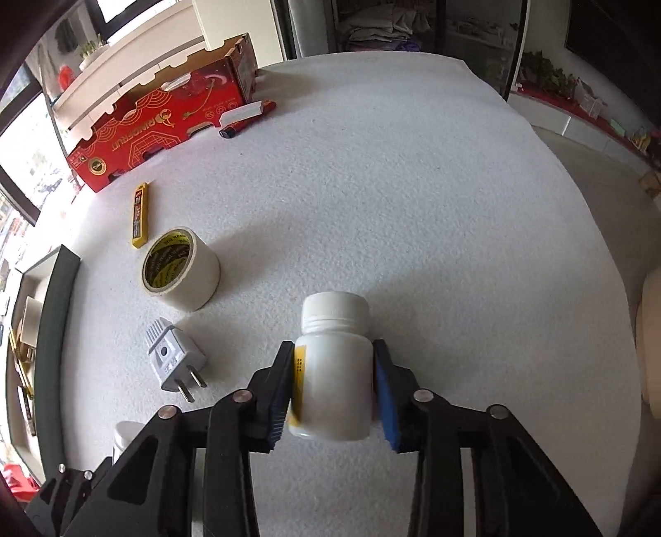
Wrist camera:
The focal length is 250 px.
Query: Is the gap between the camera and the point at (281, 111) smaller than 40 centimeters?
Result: Yes
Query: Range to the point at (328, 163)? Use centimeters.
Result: ~18 centimeters
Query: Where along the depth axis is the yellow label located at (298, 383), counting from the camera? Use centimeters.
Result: ~10 centimeters
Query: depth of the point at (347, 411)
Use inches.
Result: ~3 inches
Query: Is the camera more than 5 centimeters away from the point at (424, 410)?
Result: Yes
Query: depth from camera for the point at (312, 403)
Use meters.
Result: ~0.09 meters
